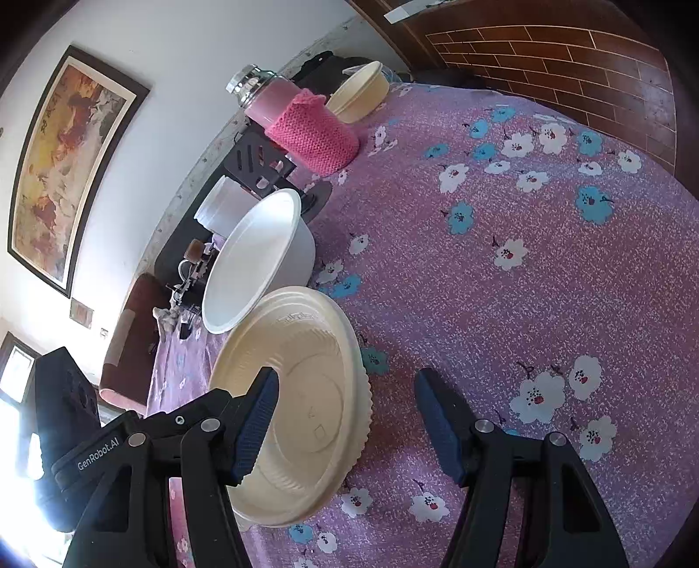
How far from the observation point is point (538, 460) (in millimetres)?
56

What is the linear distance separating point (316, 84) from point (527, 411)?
4.808ft

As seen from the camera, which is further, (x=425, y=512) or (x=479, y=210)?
(x=479, y=210)

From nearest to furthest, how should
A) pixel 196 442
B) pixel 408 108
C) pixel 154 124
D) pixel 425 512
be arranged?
pixel 196 442 < pixel 425 512 < pixel 408 108 < pixel 154 124

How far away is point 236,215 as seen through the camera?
35.2 centimetres

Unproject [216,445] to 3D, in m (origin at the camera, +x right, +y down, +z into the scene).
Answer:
(-0.040, 0.045, 0.068)

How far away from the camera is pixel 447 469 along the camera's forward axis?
71 mm

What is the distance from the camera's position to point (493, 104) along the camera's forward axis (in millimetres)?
165

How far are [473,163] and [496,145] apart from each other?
2.5 centimetres

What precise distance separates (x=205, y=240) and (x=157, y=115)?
2.937ft

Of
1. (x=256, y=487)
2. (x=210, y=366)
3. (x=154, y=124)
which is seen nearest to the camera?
(x=256, y=487)

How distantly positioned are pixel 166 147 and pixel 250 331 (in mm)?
1707

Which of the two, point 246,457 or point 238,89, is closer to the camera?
point 246,457

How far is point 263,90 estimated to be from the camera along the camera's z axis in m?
0.223

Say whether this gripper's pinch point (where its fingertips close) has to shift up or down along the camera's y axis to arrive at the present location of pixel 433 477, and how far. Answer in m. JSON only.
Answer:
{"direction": "down", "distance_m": 0.046}

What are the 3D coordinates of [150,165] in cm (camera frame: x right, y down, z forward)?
(-122.3, -85.9, 119.5)

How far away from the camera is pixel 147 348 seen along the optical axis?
4.235 ft

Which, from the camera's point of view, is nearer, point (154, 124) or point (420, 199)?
point (420, 199)

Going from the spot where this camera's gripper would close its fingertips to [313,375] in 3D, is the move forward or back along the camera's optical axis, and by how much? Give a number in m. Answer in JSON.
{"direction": "forward", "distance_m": 0.059}

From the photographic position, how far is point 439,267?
15.9cm

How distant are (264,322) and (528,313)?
0.169 m

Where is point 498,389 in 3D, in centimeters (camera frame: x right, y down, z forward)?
(7.1, 4.1, 10.5)

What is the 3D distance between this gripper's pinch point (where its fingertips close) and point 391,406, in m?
0.033

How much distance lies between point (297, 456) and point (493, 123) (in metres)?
0.295

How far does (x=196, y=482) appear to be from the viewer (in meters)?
0.050

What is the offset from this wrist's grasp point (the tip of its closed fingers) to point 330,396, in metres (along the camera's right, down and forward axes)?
(-0.010, 0.026, 0.040)

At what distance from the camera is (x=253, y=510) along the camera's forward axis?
11.1cm
